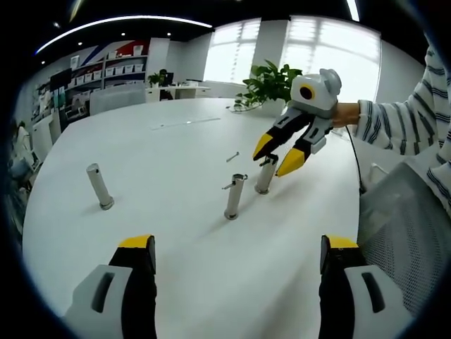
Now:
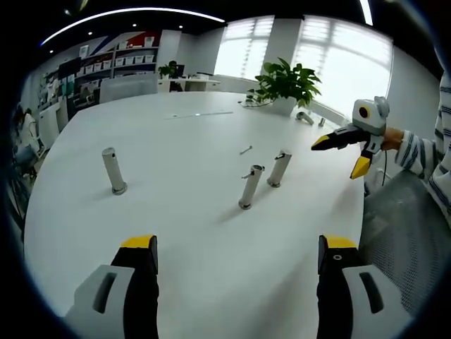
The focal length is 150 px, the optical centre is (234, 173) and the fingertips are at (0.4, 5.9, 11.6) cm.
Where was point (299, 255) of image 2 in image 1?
[290, 263]
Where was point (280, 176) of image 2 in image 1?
[268, 182]
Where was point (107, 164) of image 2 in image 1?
[92, 180]
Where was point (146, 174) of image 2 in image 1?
[132, 187]
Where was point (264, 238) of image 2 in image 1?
[252, 248]
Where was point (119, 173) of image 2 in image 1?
[105, 188]
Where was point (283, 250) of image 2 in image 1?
[273, 259]
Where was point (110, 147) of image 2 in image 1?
[94, 163]
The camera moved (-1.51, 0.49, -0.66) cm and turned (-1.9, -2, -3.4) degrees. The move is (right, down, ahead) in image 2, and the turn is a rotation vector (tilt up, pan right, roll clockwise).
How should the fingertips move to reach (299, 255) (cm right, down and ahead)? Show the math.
Same point in image 1: (290, 263)
Lens distortion: too large to triangulate
Depth by eye ≈ 15.1 cm
Right of the camera ≈ 7.9 cm
Down from the camera ≈ 10.0 cm
From the fingertips = (right, down, depth) − fingertips = (7.9, 10.0, 15.1) − (0.4, 5.9, 11.6) = (7.5, 4.1, 3.5) cm
Would the fingertips close on that exact spot? no
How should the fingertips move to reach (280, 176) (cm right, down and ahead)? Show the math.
Same point in image 1: (268, 182)
Lens distortion: small
Corrected for the turn = (268, 182) rotated by (1.9, 2, 3.4) degrees = (273, 179)
Shift in x = 273 − 280 = -7 px, too small to triangulate
Depth by eye ≈ 24.2 cm
Right of the camera ≈ 7.7 cm
Down from the camera ≈ 0.6 cm
From the fingertips = (right, down, depth) − fingertips = (7.7, 0.6, 24.2) − (0.4, 5.9, 11.6) = (7.3, -5.3, 12.6) cm
Would the fingertips close on that exact spot? no
